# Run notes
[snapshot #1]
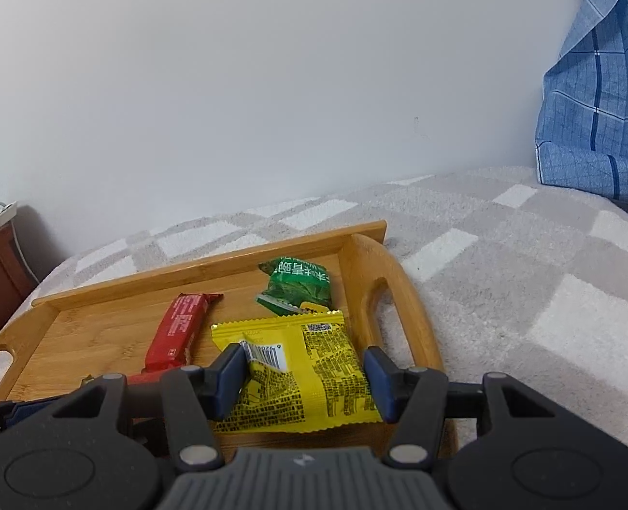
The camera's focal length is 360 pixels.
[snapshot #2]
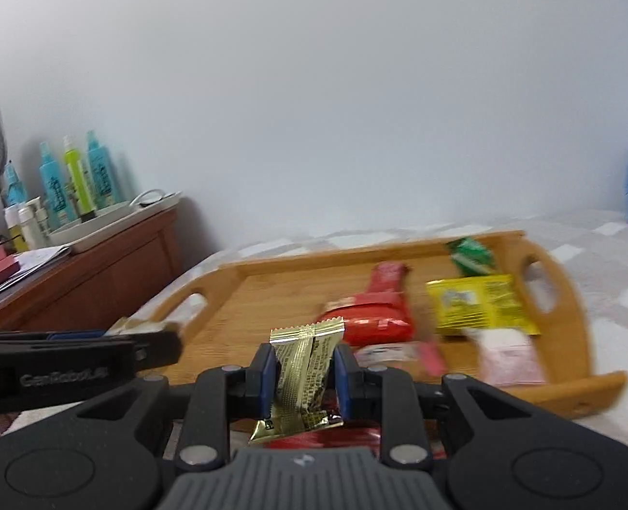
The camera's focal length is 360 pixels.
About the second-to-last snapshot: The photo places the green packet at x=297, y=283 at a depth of two hundred twenty millimetres.
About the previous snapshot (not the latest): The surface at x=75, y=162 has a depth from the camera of four hundred eighty-seven millimetres.
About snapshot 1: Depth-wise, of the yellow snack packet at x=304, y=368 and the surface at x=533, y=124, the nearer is the yellow snack packet at x=304, y=368.
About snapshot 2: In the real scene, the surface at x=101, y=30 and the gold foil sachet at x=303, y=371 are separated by nine hundred fifteen millimetres, point to point.
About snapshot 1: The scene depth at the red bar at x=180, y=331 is two hundred twenty millimetres.
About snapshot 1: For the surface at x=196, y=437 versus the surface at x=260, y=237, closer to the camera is the surface at x=196, y=437.
